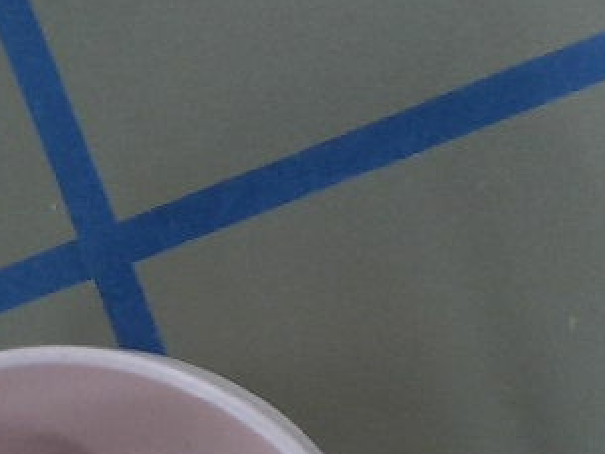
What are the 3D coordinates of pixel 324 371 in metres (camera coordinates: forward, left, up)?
(0.208, -0.005, -0.033)

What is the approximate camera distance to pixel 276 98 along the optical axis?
0.21 metres

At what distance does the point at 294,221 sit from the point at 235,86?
3.3 centimetres

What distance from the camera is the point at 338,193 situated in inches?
8.05

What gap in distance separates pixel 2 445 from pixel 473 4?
13.6cm

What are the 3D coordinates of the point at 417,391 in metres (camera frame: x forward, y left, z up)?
(0.205, -0.026, -0.037)

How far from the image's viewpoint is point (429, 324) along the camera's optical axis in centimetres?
20.4

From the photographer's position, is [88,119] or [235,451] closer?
[235,451]

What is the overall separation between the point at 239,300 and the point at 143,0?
0.07 meters

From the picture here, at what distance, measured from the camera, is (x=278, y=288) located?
208 mm

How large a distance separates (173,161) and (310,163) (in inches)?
1.24

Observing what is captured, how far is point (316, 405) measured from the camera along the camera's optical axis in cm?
20.8

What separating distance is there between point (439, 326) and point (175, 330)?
0.06 metres

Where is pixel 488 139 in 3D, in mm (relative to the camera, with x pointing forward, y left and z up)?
(200, -41, 19)

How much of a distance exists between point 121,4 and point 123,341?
7.8cm

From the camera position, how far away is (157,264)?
0.21 metres

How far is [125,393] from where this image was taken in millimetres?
183

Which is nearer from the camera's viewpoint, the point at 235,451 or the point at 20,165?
the point at 235,451

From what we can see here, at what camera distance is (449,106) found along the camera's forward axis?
201mm

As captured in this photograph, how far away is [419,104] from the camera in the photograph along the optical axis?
202 mm
